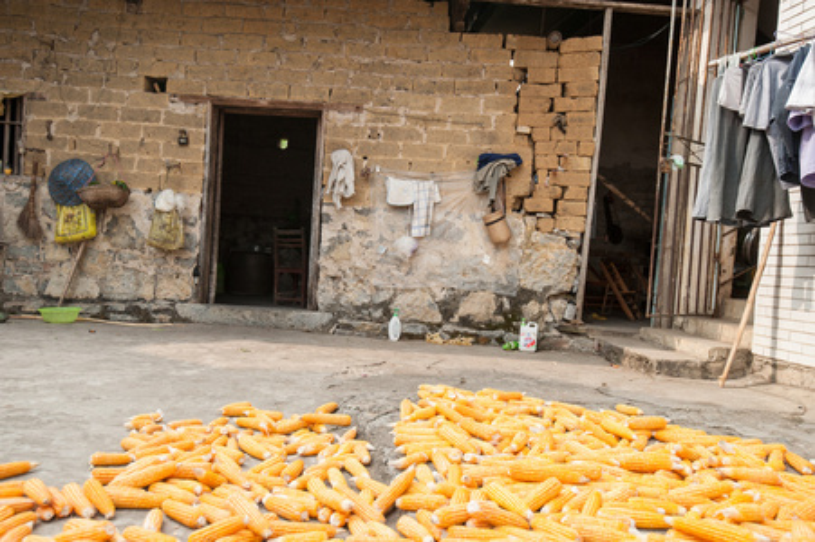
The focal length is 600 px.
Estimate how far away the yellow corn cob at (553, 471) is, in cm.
272.5
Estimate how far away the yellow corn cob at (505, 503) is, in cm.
244.5
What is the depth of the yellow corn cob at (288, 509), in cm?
241.8
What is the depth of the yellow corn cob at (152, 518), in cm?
228.9
